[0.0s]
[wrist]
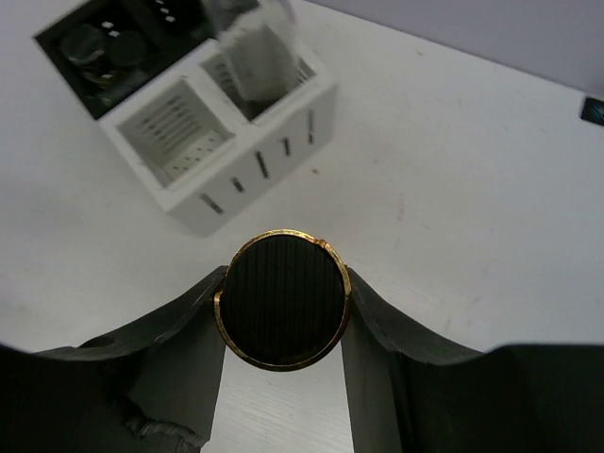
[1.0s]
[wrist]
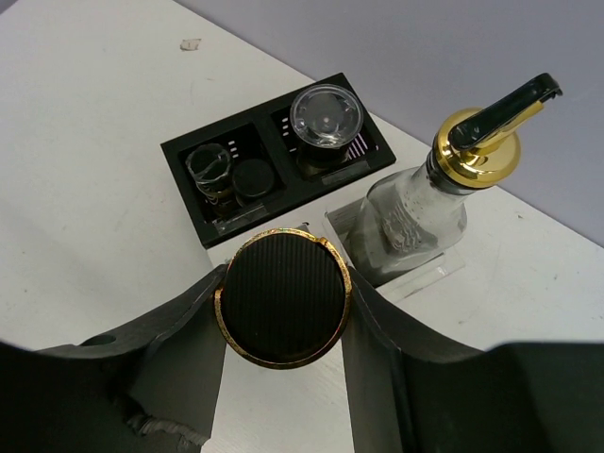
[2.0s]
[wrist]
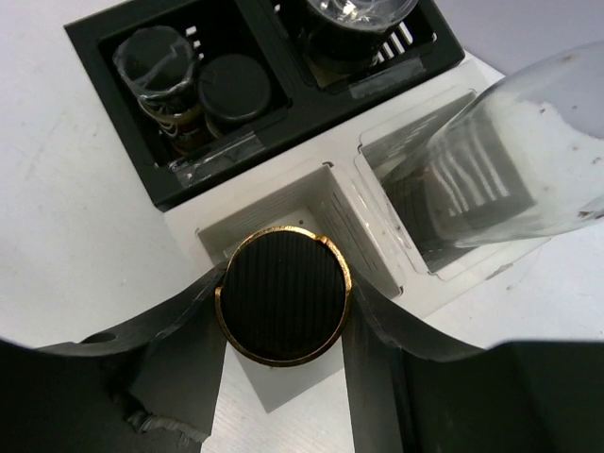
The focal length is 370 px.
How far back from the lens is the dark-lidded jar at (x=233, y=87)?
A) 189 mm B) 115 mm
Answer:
A
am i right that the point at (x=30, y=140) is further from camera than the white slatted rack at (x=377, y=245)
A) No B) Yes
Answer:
B
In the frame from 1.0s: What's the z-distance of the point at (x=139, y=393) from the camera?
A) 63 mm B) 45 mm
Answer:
A
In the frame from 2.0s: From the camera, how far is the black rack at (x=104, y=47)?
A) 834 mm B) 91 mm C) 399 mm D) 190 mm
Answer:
D
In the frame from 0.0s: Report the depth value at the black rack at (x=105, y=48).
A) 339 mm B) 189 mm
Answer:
A
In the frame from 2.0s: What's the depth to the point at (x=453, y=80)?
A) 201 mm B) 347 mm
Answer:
A
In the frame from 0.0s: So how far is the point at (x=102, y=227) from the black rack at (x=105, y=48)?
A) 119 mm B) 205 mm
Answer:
B
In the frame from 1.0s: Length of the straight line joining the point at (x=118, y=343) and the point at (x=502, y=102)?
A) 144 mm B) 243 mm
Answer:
A
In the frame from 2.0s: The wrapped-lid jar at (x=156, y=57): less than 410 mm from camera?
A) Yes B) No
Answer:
A
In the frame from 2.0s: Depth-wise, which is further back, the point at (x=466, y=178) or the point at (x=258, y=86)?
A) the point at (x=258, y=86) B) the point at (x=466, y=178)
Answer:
A
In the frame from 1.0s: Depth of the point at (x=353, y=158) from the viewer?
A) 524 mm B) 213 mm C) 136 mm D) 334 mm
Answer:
D
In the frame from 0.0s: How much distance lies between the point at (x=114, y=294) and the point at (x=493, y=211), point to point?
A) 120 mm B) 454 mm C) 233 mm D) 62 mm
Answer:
B
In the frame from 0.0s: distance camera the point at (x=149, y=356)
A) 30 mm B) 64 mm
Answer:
B
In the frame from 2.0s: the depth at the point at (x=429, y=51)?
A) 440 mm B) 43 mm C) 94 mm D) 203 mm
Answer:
D
